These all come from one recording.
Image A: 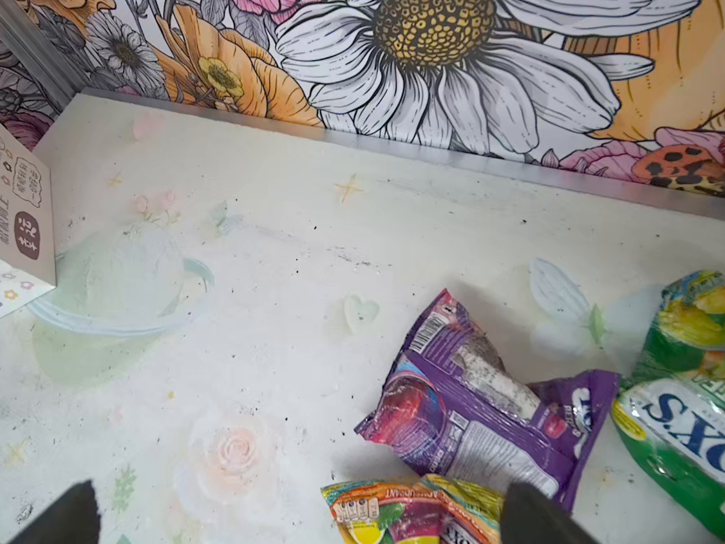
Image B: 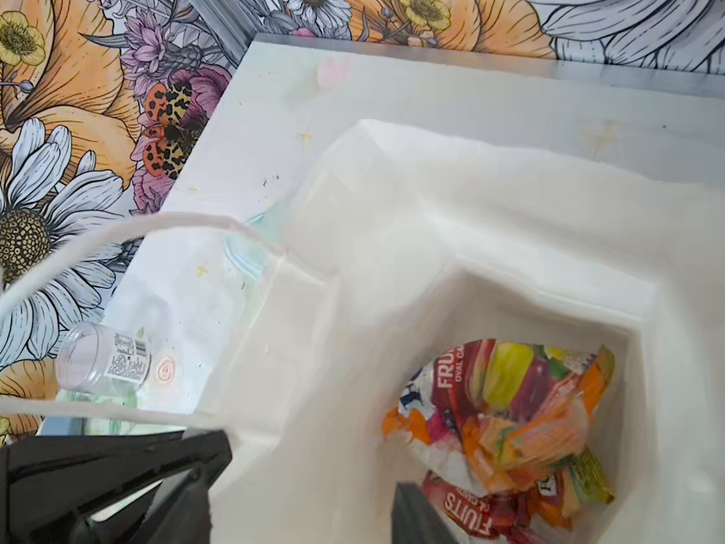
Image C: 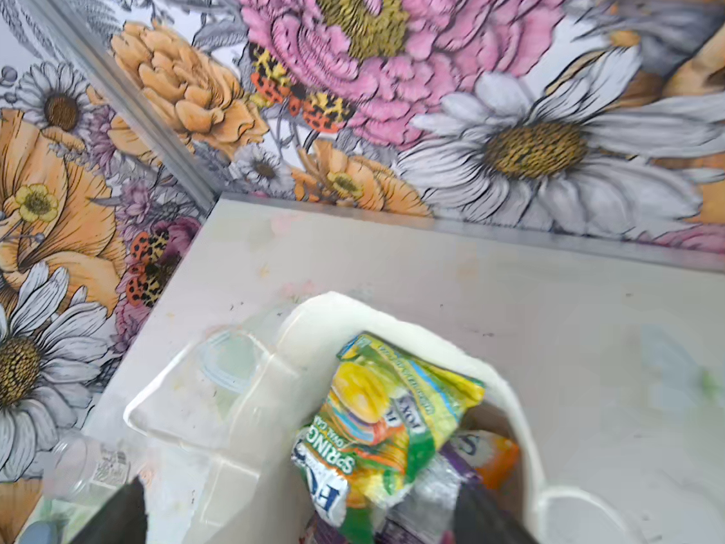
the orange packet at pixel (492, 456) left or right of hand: right
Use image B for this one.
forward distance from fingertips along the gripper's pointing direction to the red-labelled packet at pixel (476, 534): 12.1 cm
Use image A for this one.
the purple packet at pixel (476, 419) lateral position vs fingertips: right: 12.3 cm
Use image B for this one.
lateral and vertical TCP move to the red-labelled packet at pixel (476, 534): right: 12.3 cm, down: 19.9 cm
